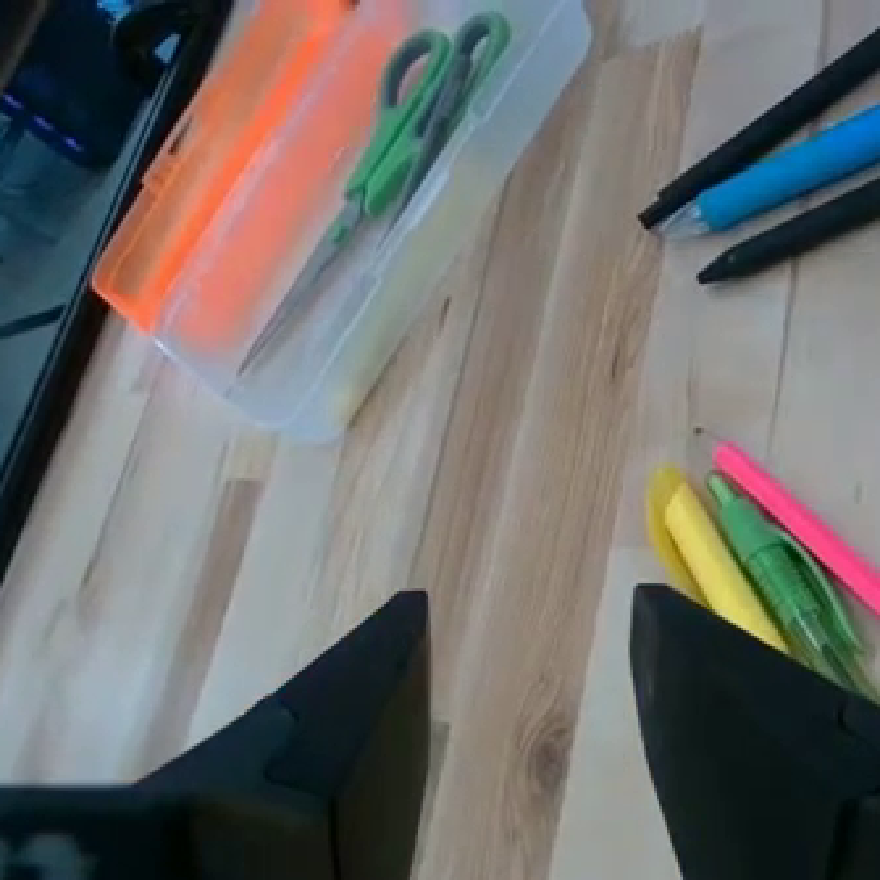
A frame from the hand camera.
the green-handled scissors forward offset from the jaw tips along the approach axis = 0.326 m
the yellow marker at pixel (697, 537) distance along gripper axis = 0.111 m
sideways move to the green-handled scissors = left by 0.021 m
